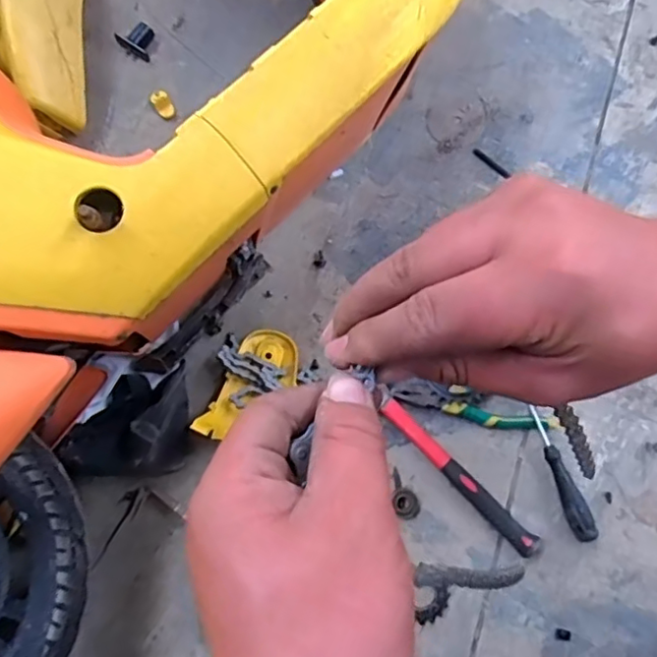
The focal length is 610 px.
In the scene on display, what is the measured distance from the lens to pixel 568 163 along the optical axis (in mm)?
851

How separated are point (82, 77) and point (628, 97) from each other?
30.18 inches

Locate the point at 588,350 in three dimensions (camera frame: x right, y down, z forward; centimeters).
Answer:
(8.7, 0.7, 20.4)

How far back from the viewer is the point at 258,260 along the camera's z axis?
0.757m

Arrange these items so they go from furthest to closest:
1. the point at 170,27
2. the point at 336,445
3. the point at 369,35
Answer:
1. the point at 170,27
2. the point at 369,35
3. the point at 336,445

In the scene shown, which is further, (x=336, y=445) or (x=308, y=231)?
(x=308, y=231)

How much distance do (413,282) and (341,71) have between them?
0.447 metres

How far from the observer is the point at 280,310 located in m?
0.803

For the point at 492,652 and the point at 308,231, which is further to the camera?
the point at 308,231

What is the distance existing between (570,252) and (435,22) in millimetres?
524

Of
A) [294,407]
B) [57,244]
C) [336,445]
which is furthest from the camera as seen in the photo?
[57,244]

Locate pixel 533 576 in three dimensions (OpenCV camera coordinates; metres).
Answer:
(0.239, 0.290, 0.714)

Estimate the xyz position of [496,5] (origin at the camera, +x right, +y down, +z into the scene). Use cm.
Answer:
(25.0, -48.1, 91.2)

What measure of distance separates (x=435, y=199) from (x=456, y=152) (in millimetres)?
75

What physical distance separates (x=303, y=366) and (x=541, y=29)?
0.607 m

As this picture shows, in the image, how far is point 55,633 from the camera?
0.588 m

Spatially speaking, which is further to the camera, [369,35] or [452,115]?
[452,115]

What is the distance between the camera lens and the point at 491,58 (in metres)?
0.877

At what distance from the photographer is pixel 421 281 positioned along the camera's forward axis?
8.48 inches

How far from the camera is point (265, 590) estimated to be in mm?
175

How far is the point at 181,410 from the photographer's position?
0.752 meters

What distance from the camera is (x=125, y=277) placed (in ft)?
1.841

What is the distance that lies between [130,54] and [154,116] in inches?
4.15
